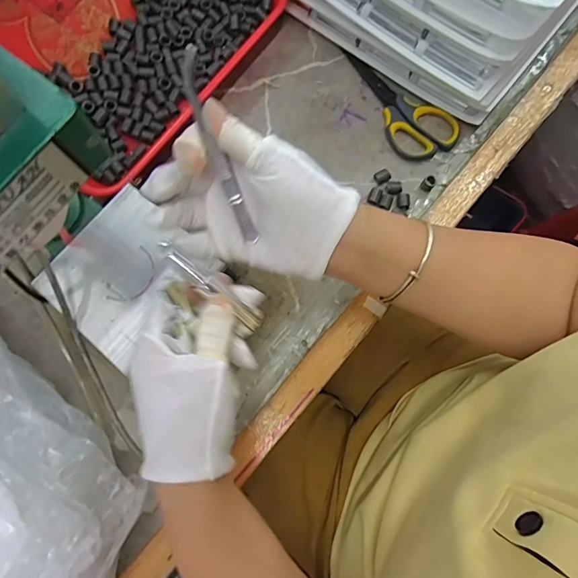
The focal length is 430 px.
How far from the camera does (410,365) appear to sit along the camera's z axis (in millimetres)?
450

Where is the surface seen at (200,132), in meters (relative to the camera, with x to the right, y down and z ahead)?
(-0.053, -0.095, 0.262)

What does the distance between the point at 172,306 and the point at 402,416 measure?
258mm

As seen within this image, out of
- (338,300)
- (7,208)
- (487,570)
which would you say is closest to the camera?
(7,208)

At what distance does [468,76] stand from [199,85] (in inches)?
10.30

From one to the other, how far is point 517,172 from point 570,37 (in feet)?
1.94

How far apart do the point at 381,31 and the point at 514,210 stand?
27.57 inches

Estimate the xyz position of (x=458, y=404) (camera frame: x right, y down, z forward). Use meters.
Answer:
(0.133, 0.091, 0.338)

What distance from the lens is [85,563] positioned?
25.8 centimetres

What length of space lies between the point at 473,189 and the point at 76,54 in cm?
41.4

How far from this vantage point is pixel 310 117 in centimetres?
44.7

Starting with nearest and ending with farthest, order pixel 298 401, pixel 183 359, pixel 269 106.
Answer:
1. pixel 183 359
2. pixel 298 401
3. pixel 269 106

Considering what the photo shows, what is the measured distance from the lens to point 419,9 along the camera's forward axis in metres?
0.38

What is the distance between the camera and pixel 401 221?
0.981 feet

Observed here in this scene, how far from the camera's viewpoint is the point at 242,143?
0.26m

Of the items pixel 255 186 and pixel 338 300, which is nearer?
pixel 255 186

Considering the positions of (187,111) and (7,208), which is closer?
(7,208)

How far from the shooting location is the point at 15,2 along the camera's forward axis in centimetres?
43.5

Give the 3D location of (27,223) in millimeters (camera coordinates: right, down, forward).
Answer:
(-108, -27, 179)

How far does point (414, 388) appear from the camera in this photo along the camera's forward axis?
1.427 ft

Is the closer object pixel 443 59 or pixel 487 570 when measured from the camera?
pixel 487 570

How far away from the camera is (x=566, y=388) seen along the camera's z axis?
237 millimetres

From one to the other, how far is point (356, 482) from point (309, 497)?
1.94 inches
